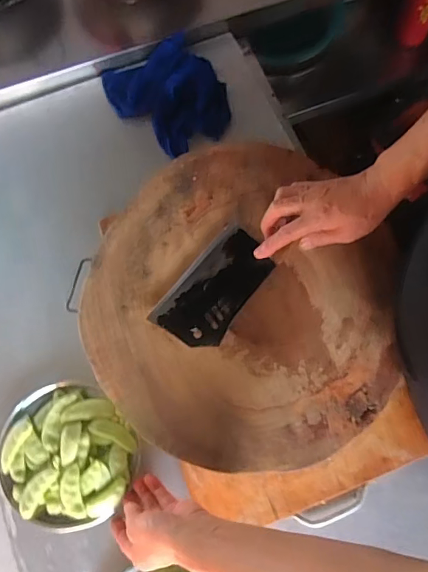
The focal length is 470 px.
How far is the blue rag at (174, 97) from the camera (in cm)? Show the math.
Opposite edges: (165, 39), (218, 140)
Real size ≈ 19.4 cm
Apparent size = √((218 − 165)² + (140 − 39)²) = 114 px
Depth = focal length × real size / apparent size = 470 × 19.4 / 114 = 80.0 cm
